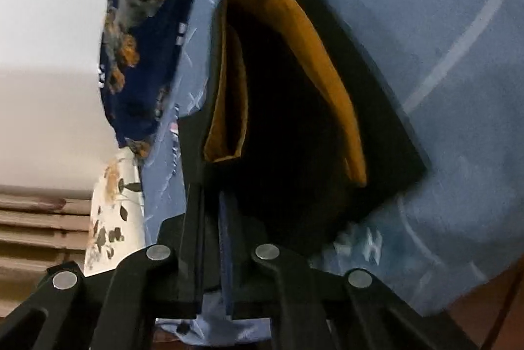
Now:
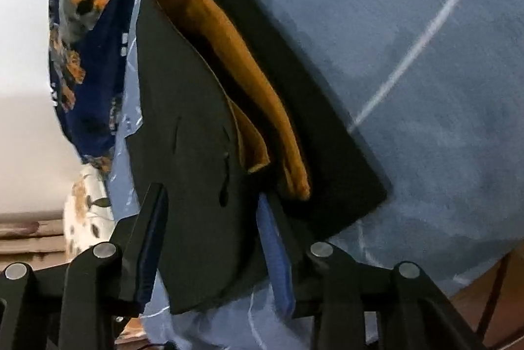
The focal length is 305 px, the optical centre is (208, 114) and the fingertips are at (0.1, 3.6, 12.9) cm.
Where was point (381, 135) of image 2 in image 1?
[427, 126]
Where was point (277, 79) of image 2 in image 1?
[347, 77]
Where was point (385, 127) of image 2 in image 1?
[430, 120]
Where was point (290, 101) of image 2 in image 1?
[357, 98]
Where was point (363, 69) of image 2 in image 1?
[415, 69]
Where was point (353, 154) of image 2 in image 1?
[403, 143]
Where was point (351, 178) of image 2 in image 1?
[401, 160]
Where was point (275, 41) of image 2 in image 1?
[343, 41]
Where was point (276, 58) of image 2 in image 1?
[344, 57]
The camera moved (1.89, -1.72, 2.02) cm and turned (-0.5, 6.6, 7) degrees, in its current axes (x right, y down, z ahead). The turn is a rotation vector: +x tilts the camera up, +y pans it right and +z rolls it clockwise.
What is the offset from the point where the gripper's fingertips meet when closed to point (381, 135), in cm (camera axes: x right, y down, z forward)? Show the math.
Same point in image 1: (427, 126)
Lens distortion: too large to triangulate
Estimated depth ≈ 11.7 cm
Right of the camera ≈ 7.5 cm
Down from the camera ≈ 0.9 cm
From the fingertips = (right, down, depth) - fingertips = (7.5, 0.9, 11.7) - (0.1, 3.6, 12.9) = (7.4, -2.7, -1.2) cm
Between the fingers? no
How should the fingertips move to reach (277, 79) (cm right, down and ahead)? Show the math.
Same point in image 1: (347, 77)
Lens distortion: too large to triangulate
Estimated depth ≈ 15.2 cm
Right of the camera = (x - centre x) · depth / focal length = (277 - 208) · 15.2 / 305 = 3.4 cm
Down from the camera = (y - centre y) · depth / focal length = (79 - 114) · 15.2 / 305 = -1.7 cm
From the fingertips = (right, down, depth) - fingertips = (3.4, -1.7, 15.2) - (0.1, 3.6, 12.9) = (3.3, -5.3, 2.3) cm
Between the fingers? no
